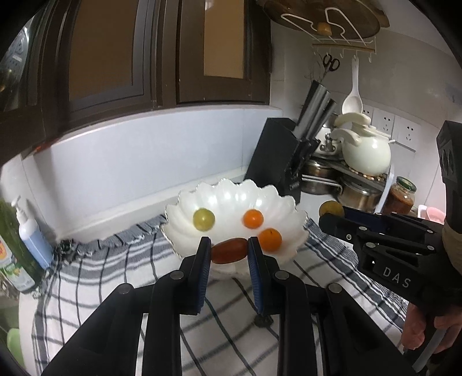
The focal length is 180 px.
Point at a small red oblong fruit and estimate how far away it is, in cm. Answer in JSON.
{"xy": [228, 251], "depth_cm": 11.9}
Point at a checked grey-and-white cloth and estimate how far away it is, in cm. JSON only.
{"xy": [222, 341], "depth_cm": 19.0}
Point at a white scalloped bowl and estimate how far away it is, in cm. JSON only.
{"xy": [228, 200], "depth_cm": 44.8}
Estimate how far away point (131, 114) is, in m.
0.338
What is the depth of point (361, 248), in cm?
8.6
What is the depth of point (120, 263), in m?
0.295
